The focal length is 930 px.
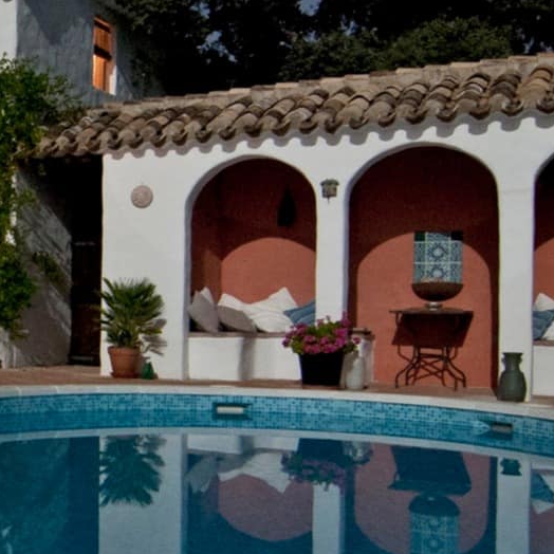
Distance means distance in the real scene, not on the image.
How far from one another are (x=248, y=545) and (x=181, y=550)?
1.34 feet

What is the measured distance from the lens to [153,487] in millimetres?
6912

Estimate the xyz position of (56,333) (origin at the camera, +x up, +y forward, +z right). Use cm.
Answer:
(-88, 1419, -340)

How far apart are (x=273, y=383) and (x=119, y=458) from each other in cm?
407

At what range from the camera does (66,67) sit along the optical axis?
50.1 ft

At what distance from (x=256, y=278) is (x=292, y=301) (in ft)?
2.53

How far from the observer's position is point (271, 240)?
13747 millimetres

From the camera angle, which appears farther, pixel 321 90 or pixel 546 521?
pixel 321 90

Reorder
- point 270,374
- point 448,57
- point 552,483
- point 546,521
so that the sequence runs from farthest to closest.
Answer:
point 448,57 > point 270,374 > point 552,483 > point 546,521

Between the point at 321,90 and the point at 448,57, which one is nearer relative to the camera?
the point at 321,90

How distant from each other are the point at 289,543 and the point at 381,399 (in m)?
4.37

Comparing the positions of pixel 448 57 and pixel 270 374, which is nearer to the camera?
pixel 270 374

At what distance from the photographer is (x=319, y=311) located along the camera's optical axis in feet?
37.7

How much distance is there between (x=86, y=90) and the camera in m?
15.9

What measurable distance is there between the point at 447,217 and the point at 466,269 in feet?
2.42

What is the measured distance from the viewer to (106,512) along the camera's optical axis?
6.16m

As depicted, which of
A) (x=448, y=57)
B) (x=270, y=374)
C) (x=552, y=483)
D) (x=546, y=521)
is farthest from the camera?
(x=448, y=57)

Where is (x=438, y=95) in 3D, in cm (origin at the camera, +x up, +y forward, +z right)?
(209, 1096, 185)

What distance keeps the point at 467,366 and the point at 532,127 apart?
3398mm

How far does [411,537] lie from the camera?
5.65 m

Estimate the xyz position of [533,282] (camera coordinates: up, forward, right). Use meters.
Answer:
(-0.08, 10.92, 2.94)

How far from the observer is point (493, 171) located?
424 inches

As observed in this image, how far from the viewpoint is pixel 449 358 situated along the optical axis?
12344 millimetres
